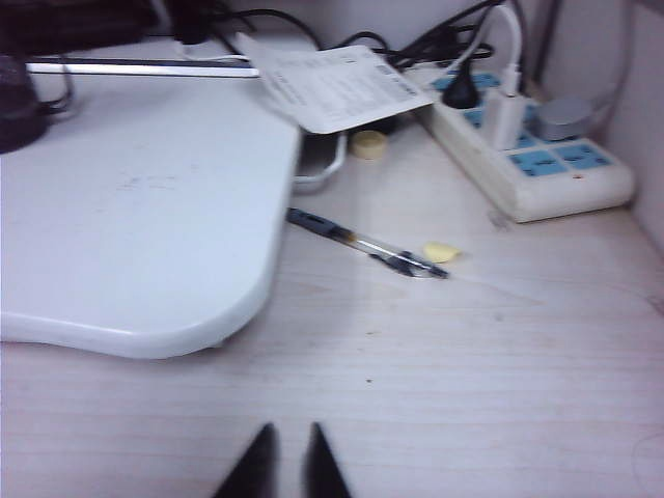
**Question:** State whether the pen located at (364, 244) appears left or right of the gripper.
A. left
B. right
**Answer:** B.

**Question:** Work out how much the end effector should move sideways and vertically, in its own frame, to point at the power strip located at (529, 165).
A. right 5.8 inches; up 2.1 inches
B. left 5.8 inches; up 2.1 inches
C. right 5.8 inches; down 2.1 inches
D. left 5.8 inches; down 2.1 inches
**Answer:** C.

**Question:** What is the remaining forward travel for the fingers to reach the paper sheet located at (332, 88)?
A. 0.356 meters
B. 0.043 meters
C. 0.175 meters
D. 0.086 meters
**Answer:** A.

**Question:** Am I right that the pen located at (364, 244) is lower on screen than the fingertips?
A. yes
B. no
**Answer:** B.

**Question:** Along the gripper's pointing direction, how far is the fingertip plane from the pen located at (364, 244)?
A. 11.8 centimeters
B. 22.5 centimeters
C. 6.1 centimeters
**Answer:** B.

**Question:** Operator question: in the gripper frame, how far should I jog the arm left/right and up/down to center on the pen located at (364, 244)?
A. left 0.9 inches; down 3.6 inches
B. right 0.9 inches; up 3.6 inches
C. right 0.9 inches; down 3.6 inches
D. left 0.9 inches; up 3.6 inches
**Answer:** C.

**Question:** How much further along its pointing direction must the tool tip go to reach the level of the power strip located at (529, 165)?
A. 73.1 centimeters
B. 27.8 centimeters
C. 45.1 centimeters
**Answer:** B.

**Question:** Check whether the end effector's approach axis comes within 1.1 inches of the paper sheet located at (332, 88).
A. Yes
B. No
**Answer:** A.

